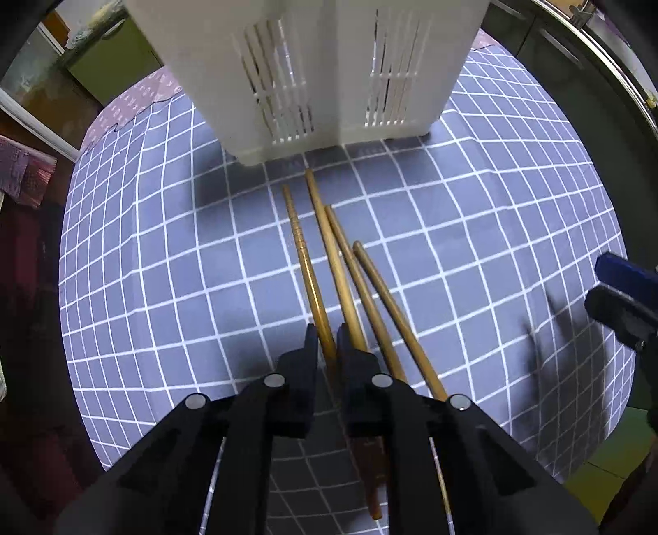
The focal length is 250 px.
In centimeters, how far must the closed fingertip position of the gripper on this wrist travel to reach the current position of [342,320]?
1.2

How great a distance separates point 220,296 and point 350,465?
0.13 metres

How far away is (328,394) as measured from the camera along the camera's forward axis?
0.413 ft

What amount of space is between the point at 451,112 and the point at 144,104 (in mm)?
307

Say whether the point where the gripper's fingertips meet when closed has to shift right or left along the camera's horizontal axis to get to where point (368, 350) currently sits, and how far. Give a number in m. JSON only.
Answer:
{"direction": "right", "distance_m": 0.023}

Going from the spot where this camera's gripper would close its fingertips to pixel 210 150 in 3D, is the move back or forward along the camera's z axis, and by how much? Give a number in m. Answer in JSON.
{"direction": "forward", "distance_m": 0.026}

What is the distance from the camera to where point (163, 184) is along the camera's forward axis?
0.507 ft

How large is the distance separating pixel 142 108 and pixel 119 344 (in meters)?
0.24

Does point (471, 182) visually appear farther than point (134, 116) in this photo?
No

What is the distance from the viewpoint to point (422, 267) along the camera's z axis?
0.13 metres

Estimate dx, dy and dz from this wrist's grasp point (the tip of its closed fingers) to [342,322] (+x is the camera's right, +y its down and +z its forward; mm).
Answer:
(9, -7, 1)

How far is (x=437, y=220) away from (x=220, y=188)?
5.43 inches

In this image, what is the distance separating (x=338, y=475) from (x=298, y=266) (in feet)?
0.43

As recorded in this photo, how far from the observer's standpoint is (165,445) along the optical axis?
48 millimetres

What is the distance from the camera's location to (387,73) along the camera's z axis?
0.09 metres

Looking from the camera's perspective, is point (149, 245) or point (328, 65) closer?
point (328, 65)

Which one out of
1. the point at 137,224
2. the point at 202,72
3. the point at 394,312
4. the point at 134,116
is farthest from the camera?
the point at 134,116

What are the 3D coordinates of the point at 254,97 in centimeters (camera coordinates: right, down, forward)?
(-3.3, -7.9, 9.3)

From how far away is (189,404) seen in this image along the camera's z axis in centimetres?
6.4

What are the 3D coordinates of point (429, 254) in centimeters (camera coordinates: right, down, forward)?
(5.8, -0.9, 13.5)

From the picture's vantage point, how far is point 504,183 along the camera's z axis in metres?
0.14

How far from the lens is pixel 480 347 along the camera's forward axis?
0.12 metres

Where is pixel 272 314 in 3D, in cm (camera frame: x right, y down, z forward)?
(-2.9, 2.4, 13.5)

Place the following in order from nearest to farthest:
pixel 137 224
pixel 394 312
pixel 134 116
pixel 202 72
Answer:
1. pixel 202 72
2. pixel 394 312
3. pixel 137 224
4. pixel 134 116

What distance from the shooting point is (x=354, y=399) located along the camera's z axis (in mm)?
74

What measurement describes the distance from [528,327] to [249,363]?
175 millimetres

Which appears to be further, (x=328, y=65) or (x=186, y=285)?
(x=186, y=285)
